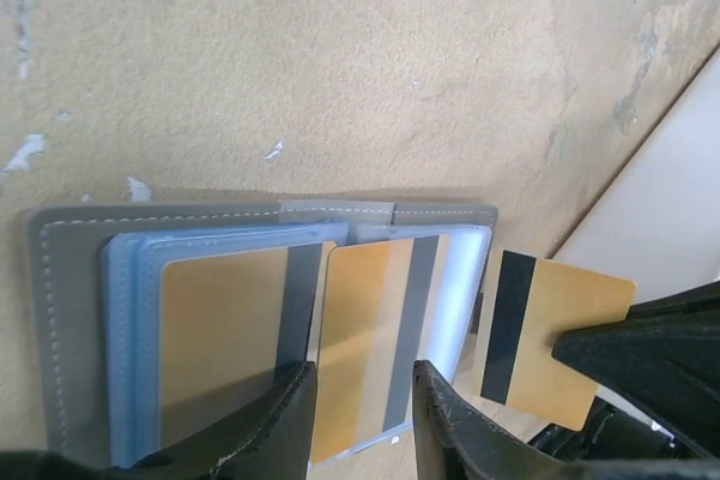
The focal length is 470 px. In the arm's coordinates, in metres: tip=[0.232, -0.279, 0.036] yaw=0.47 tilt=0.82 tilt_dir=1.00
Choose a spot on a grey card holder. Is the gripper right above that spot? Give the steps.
Grey card holder: at (67, 237)
Spot straight below the gripper: (336, 352)
Error right in the image ≈ -0.064 m
Error up in the image ≈ 0.056 m
Image right, in the arm's axes = (cos(yaw), sin(yaw)) = (cos(0.47), sin(0.47)) = (0.892, 0.453)
Image up, in the arm's axes = (-sin(yaw), cos(yaw)) = (-0.453, 0.892)
Move = error right × image right + error up × image up = -0.064 × (0.892, 0.453) + 0.056 × (-0.453, 0.892) = (-0.082, 0.021) m
Target = tip + move = (0.232, -0.279) + (-0.082, 0.021) = (0.150, -0.258) m
Distance to move = √((-0.082)² + 0.021²) = 0.085 m
Lined up (within 0.02 m)? 0.085 ≥ 0.02, so no
